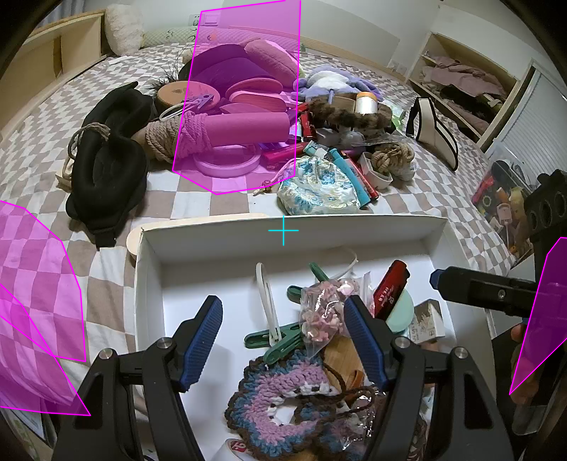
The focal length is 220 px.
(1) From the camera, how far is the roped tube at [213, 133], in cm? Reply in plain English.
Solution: The roped tube at [213, 133] appears at a camera distance of 22.1 cm.
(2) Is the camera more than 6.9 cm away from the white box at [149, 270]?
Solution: Yes
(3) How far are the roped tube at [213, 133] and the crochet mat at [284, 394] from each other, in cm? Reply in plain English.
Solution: Between the roped tube at [213, 133] and the crochet mat at [284, 394], the distance is 26.2 cm.
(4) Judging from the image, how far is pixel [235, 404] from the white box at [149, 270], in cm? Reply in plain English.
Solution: Pixel [235, 404] and the white box at [149, 270] sit about 10.5 cm from each other.
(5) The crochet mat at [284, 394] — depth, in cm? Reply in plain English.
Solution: The distance between the lens and the crochet mat at [284, 394] is 12.0 cm.
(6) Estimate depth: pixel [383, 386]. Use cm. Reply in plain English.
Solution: From the viewpoint of this photo, pixel [383, 386] is 5.8 cm away.
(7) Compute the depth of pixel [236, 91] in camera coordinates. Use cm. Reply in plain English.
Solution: The distance from the camera to pixel [236, 91] is 27.1 cm.
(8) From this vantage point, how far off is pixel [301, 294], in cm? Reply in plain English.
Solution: In this image, the depth of pixel [301, 294] is roughly 15.5 cm.
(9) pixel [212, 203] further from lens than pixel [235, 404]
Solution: Yes
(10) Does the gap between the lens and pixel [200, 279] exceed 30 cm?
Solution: No
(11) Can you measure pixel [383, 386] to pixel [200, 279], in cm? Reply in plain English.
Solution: The segment joining pixel [383, 386] and pixel [200, 279] has a length of 14.7 cm.
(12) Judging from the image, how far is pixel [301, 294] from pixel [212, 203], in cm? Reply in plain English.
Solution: As the crow flies, pixel [301, 294] to pixel [212, 203] is 13.0 cm.
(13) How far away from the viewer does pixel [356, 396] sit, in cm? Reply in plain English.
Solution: From the viewpoint of this photo, pixel [356, 396] is 12.2 cm away.
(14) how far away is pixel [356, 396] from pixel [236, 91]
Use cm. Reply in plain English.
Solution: Measured in 3D, the distance from pixel [236, 91] to pixel [356, 396] is 39.5 cm.
